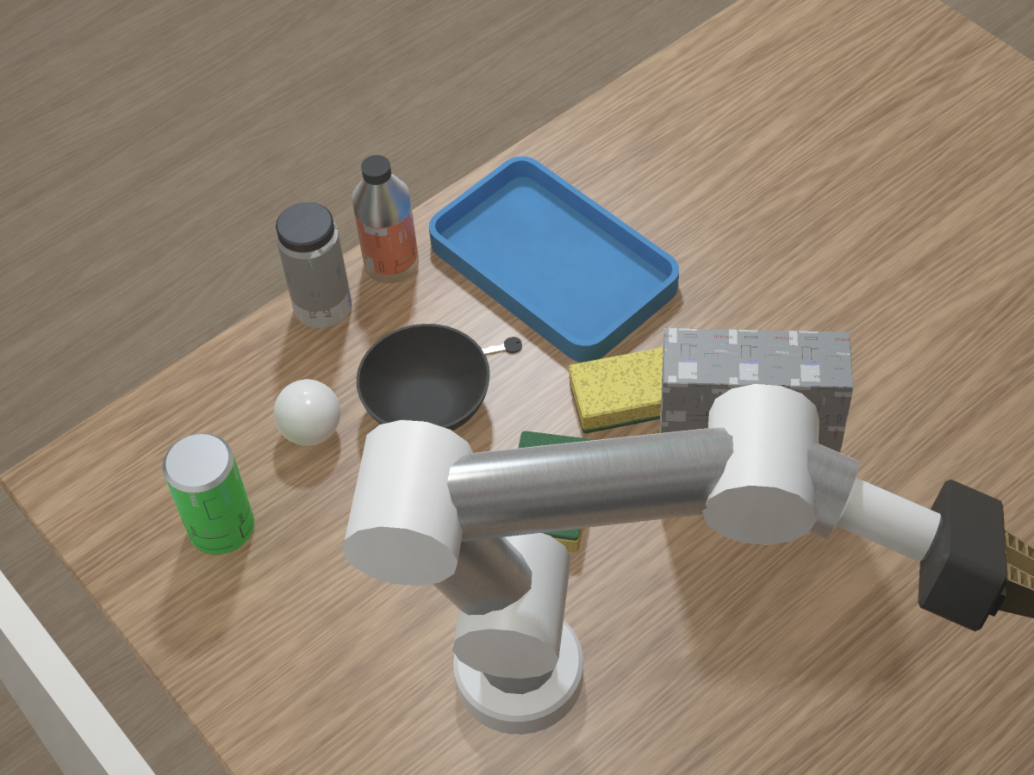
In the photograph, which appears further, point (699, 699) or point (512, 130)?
point (512, 130)

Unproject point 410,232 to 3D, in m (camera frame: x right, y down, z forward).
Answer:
(-0.113, -0.164, 1.781)

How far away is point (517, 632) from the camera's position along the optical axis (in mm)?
1363

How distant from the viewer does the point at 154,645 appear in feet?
5.174

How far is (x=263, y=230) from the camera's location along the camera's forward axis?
3121 mm

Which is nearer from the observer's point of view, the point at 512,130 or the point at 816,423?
the point at 816,423

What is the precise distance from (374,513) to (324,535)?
389 millimetres

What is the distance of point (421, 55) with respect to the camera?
3376 mm

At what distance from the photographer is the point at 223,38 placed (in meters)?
3.433

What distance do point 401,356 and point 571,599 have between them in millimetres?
325

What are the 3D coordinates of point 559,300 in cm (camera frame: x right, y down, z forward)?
(4.6, -9.3, 179.3)

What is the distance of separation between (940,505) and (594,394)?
0.421m

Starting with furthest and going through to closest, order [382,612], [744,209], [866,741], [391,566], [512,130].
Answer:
[512,130]
[744,209]
[382,612]
[866,741]
[391,566]

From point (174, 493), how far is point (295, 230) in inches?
12.01

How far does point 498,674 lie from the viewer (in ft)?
4.697

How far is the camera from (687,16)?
11.180 ft

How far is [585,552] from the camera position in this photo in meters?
1.615
